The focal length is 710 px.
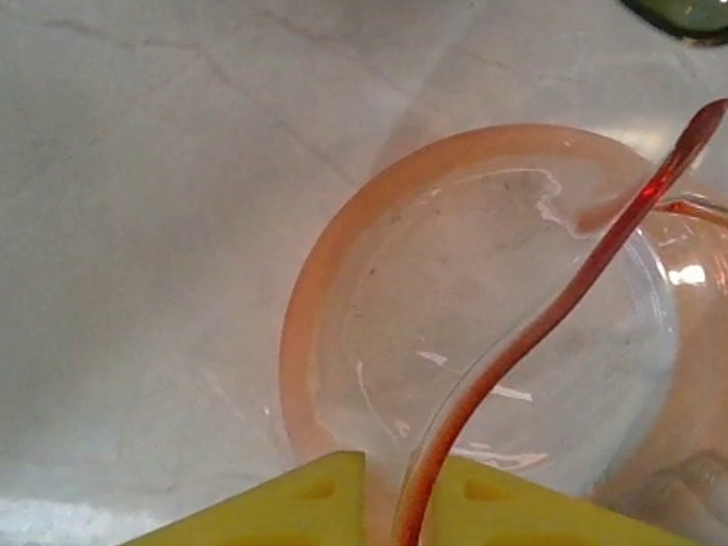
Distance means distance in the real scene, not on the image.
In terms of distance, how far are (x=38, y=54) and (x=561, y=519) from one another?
0.381 ft

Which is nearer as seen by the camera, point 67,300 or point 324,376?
point 67,300

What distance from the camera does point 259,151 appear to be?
148 mm

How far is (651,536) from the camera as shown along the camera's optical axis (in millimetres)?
68

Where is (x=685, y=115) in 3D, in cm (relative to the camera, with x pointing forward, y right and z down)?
(20.0, 9.5, -4.6)

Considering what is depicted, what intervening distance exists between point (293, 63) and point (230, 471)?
0.293 ft

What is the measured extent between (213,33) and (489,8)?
0.224 ft

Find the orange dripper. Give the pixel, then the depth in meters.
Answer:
(493, 313), 0.179 meters

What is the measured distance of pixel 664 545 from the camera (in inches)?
2.63

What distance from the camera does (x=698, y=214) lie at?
0.211 meters

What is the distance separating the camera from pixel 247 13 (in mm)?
142

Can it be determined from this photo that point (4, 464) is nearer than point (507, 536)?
No

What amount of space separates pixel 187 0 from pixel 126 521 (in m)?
0.106

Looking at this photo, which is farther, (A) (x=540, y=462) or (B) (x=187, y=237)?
(A) (x=540, y=462)

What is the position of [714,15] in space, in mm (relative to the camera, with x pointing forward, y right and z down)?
(117, 61, -45)

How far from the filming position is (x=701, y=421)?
22.4 centimetres

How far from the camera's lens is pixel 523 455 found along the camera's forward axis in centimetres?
19.3

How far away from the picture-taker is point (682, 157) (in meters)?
0.205
